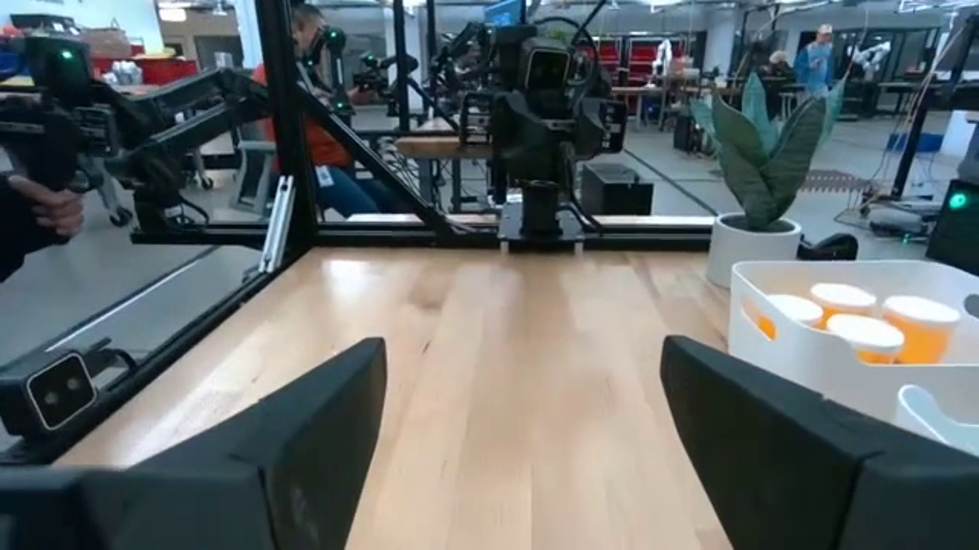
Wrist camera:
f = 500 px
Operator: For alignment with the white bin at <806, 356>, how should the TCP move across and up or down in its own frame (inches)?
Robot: right by 8.7, down by 4.9
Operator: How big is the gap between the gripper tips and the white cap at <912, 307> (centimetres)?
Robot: 42.7
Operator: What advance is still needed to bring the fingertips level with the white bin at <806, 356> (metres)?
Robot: 0.218
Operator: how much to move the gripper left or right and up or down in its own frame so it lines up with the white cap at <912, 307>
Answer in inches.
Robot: right by 12.8, down by 4.1
